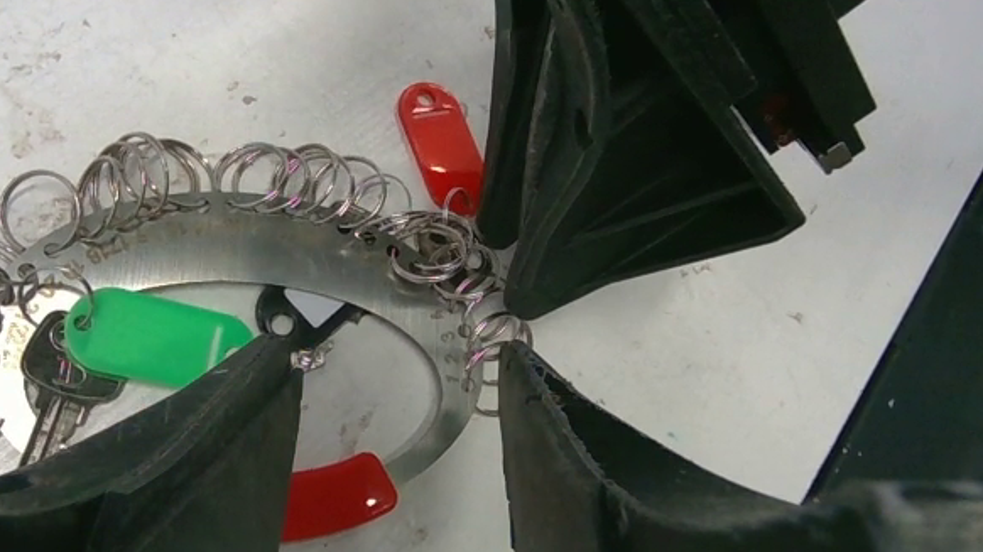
**Scanning the photo from the right edge inward, does the green key at (146,338) show up earlier than the red key at (429,110)?**
no

**Suppose the wrist-camera picture is spun 180 degrees. Of the red key at (429,110) or the green key at (146,338), which ends up closer to the image's top?**
the green key

**Pushing the red key at (429,110) in a straight line until it touches the green key at (146,338): which way does the red key at (429,110) travel in the camera's view, right or left?**
left

